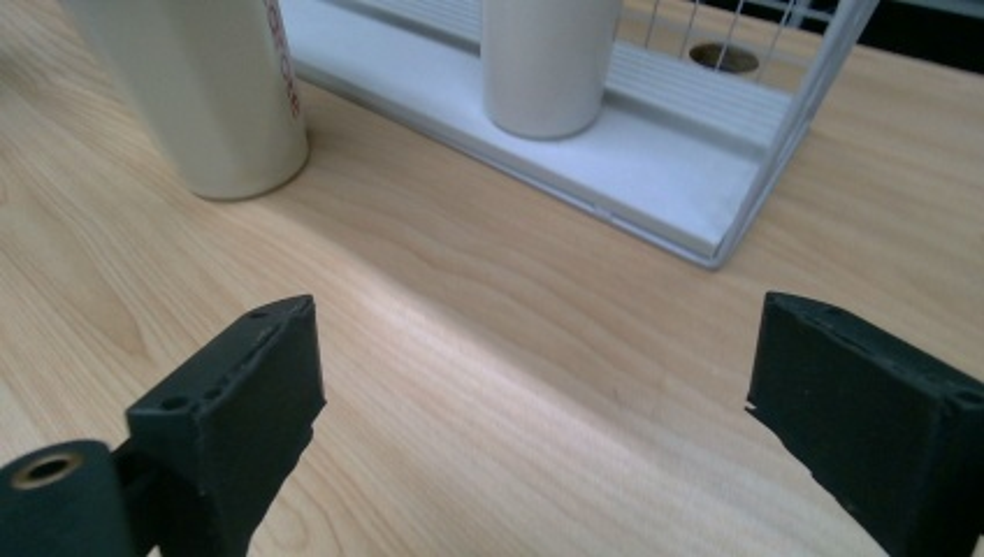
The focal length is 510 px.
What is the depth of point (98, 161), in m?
0.28
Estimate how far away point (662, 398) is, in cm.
18.7
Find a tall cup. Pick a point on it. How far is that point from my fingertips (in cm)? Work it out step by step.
Where the fingertips would meet: pixel (531, 307), depth: about 11.2 cm
Tall cup: pixel (548, 38), depth: about 22.3 cm
Forward = object depth - fingertip depth = 22.3 - 11.2 = 11.1 cm
Right of the fingertips: about 1.7 cm
Down from the fingertips: about -11.3 cm
Distance = sqrt(forward^2 + right^2 + down^2) = sqrt(11.1^2 + 1.7^2 + (-11.3)^2) = 15.9 cm
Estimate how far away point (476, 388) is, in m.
0.19
